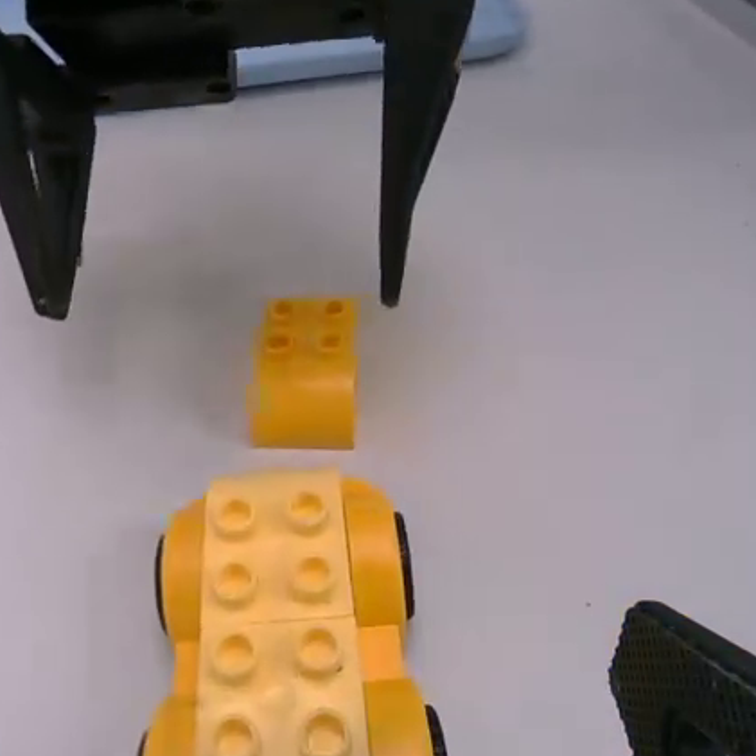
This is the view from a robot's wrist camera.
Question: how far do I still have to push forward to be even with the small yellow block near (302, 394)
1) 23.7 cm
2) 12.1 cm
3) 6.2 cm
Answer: 2)

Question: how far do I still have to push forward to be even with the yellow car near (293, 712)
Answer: 2.0 cm

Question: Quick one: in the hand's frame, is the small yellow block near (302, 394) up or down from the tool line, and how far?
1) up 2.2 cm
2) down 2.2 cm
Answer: 2)

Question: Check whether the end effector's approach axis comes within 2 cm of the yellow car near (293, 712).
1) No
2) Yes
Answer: 1)

